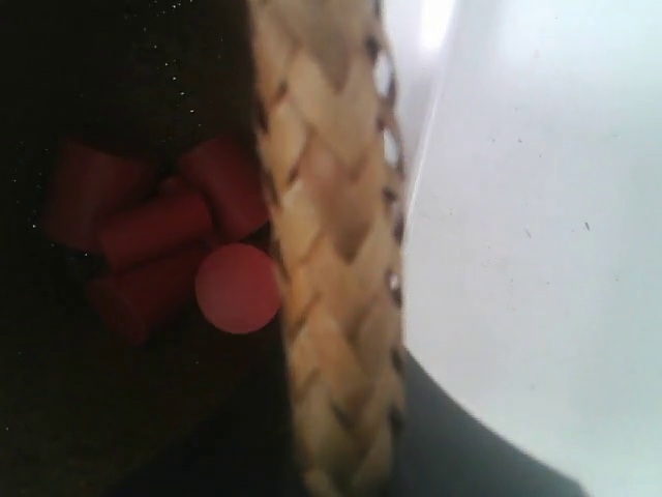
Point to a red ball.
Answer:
(239, 289)

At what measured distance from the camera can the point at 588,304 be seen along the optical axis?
319mm

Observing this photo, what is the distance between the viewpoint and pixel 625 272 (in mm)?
316

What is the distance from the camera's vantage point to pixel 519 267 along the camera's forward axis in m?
0.322

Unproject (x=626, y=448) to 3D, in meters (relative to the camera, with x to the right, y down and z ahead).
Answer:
(0.186, 0.139, 0.322)

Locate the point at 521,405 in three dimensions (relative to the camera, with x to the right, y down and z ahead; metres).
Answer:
(0.122, 0.113, 0.327)

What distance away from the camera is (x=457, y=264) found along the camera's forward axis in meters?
0.325

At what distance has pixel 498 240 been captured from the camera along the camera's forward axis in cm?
32.2

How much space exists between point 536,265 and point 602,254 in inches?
1.56

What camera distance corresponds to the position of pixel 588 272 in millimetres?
318

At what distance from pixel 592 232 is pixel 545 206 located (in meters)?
0.032

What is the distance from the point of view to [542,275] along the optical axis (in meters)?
0.321

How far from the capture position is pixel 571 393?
0.323 metres

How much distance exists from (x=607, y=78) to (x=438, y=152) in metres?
0.109

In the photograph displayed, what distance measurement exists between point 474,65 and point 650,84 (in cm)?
10.4
